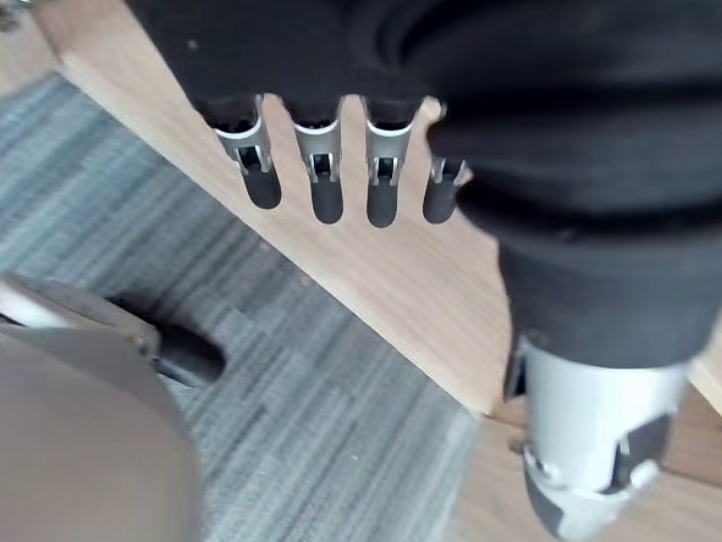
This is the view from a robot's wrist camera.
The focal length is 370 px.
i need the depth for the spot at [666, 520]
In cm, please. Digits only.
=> 34.4
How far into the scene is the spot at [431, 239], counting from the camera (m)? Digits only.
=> 0.630
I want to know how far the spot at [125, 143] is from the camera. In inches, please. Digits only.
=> 21.6
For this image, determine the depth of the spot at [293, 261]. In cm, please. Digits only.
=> 59.6
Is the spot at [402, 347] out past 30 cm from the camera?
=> Yes
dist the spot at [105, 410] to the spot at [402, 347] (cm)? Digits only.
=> 49.5
